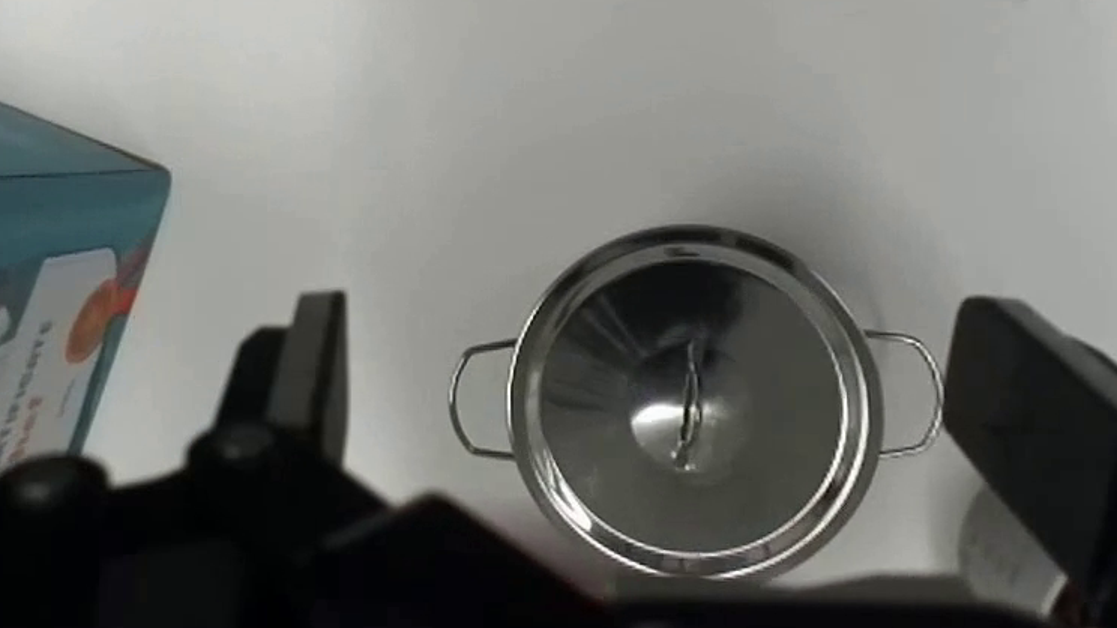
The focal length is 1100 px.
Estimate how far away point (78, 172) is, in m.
0.328
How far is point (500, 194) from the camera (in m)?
0.375
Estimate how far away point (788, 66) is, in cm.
35.9
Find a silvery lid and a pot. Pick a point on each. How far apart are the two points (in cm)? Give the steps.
Silvery lid: pixel (631, 475), depth ≈ 31.7 cm
Pot: pixel (700, 407), depth ≈ 31.2 cm
Gap across the image ≈ 2.8 cm
Depth gap = 31.7 - 31.2 = 0.5 cm
Distance = √(gap across the image² + depth gap²) = √(2.8² + 0.5²) = 2.8 cm
